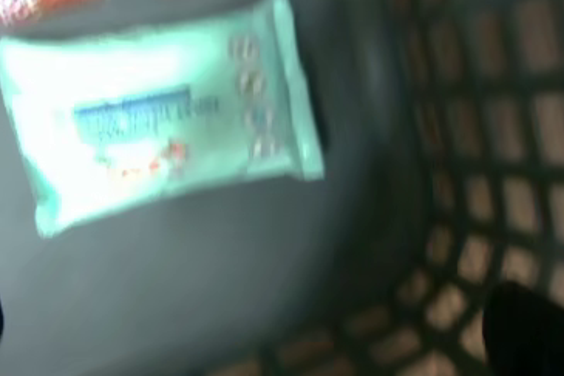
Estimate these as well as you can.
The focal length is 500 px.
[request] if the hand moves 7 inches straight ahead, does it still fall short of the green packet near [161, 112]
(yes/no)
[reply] No.
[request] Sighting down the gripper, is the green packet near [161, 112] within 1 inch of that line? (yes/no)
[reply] No.
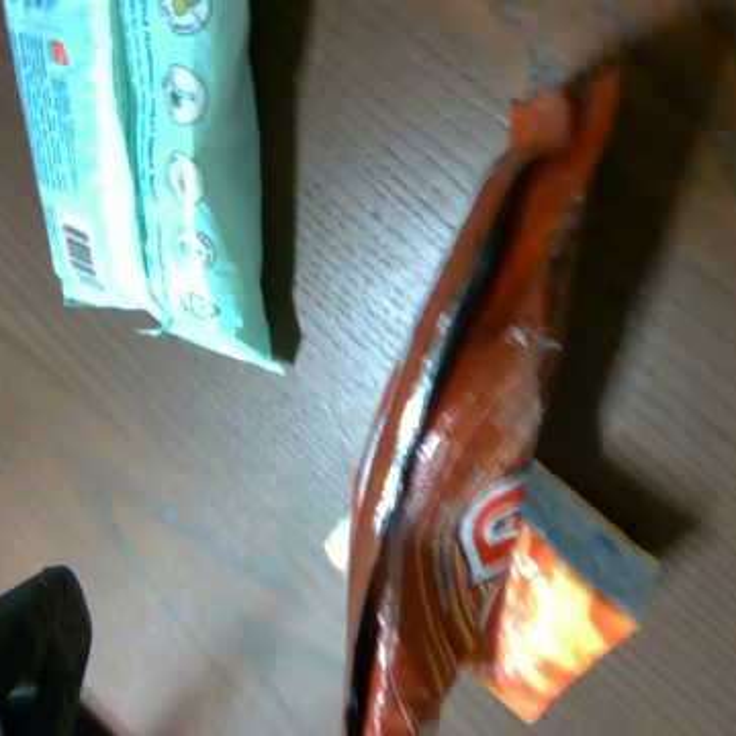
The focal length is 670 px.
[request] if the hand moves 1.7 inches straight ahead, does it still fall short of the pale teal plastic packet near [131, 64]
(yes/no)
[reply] Yes.
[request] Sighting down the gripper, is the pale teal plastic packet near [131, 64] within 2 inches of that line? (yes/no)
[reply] No.
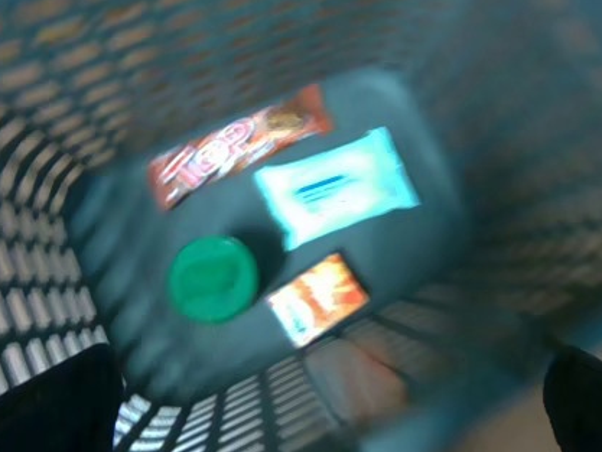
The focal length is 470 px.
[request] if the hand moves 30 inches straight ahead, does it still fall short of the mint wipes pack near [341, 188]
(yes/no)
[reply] No.
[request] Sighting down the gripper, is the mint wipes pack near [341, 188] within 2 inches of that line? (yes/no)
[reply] No.
